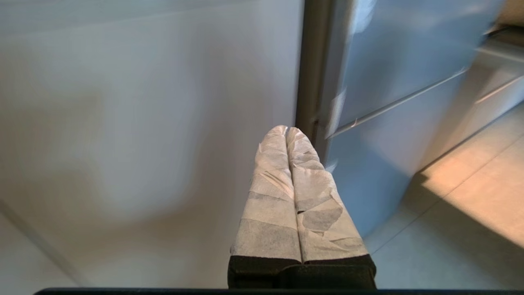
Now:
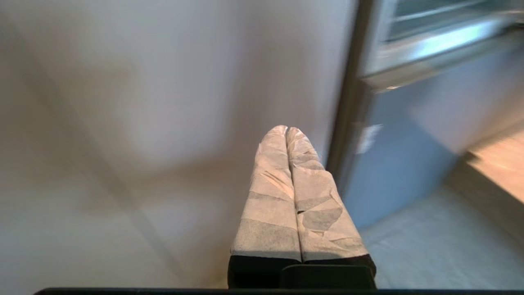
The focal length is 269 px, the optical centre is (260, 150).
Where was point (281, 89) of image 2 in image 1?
[238, 137]
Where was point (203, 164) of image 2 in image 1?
[162, 218]
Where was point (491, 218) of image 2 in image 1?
[448, 235]
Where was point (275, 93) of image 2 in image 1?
[233, 141]
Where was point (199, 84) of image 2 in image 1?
[153, 141]
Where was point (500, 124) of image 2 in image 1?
[444, 146]
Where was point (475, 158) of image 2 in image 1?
[426, 179]
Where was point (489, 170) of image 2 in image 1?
[441, 188]
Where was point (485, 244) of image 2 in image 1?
[446, 261]
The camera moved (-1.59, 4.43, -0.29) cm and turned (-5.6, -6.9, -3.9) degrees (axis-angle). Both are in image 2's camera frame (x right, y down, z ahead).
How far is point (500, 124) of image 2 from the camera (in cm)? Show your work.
Match in image 1: (444, 146)
Lens distortion: small
Without the rotation = (444, 146) rotated by (5.6, 6.9, 3.9) degrees = (498, 133)
Parallax in y = 133 - 124 = 9 px, too small to triangulate
Depth by eye ≈ 124.1 cm
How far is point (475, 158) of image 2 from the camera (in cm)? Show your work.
Match in image 1: (426, 179)
Lens distortion: small
Without the rotation = (426, 179) rotated by (5.6, 6.9, 3.9) degrees = (471, 167)
Parallax in y = 167 - 158 = 9 px, too small to triangulate
Depth by eye ≈ 140.1 cm
